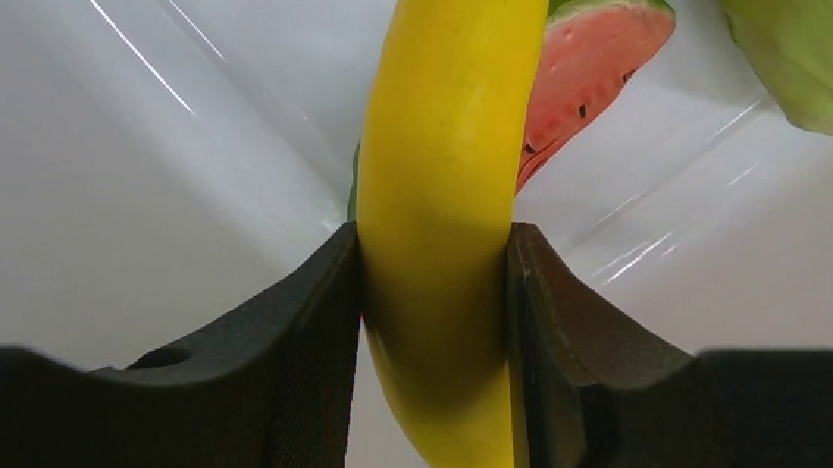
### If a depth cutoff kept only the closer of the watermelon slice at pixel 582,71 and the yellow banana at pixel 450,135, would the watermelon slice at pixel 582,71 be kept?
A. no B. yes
A

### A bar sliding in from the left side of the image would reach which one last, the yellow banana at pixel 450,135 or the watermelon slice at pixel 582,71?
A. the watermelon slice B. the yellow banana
A

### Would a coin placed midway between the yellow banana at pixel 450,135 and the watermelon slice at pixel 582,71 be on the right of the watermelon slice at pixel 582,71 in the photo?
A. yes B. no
B

